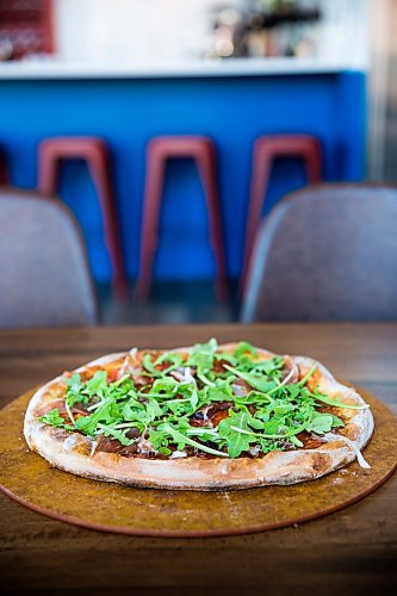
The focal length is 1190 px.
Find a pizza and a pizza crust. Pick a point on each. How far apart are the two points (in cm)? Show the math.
Pizza: pixel (198, 420), depth: about 108.3 cm
Pizza crust: pixel (198, 467), depth: about 98.0 cm
Difference across the image: about 2.9 cm
Depth difference = 108.3 - 98.0 = 10.3 cm
Straight-line distance = sqrt(difference across the image^2 + depth difference^2) = sqrt(2.9^2 + 10.3^2) = 10.7 cm
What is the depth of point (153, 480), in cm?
97.9
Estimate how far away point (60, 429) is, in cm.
105.5
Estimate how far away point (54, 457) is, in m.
1.022
